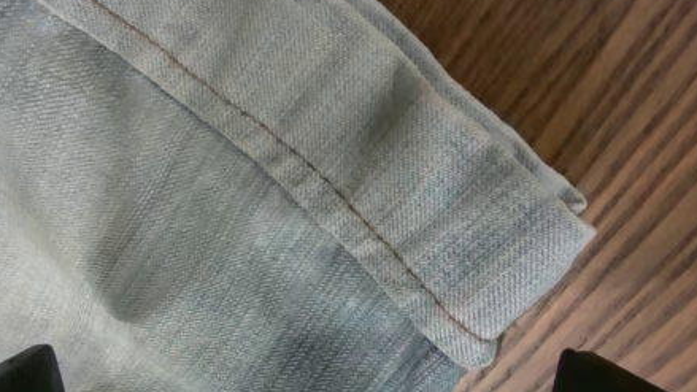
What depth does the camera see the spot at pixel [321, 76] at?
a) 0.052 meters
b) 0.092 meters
b
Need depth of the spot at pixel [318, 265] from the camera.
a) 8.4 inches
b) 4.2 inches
b
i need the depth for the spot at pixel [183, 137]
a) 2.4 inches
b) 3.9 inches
b
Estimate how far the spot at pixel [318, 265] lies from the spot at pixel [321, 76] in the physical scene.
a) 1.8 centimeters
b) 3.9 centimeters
b
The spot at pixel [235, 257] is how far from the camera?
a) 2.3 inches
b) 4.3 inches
b
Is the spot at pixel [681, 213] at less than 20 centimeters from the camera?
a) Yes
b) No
a
